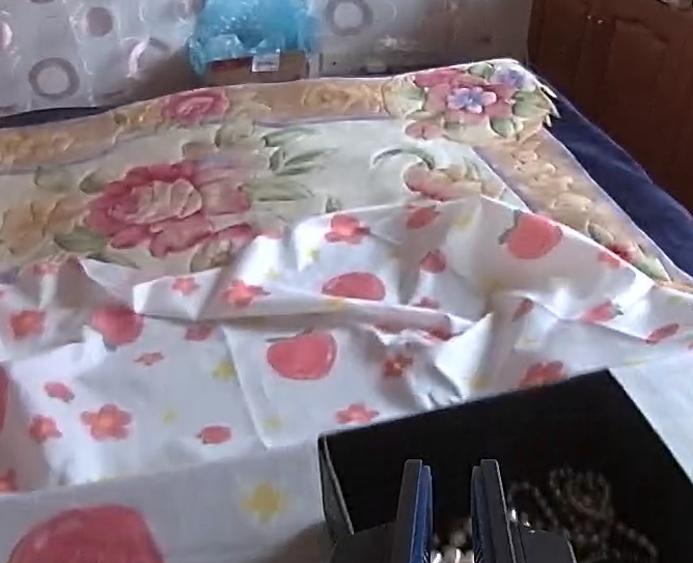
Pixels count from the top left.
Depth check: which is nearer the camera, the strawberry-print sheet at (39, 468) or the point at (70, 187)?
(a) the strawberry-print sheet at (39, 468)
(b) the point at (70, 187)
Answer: a
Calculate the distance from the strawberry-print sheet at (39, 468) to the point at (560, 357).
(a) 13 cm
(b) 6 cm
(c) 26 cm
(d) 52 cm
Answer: d
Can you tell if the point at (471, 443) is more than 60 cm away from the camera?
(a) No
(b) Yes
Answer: a
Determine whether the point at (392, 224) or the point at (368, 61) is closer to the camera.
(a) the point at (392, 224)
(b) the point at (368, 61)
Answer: a
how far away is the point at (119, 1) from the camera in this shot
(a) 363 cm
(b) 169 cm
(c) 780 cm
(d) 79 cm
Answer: b
